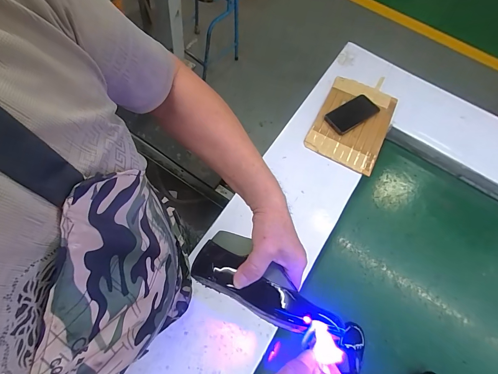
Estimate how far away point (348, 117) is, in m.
0.85
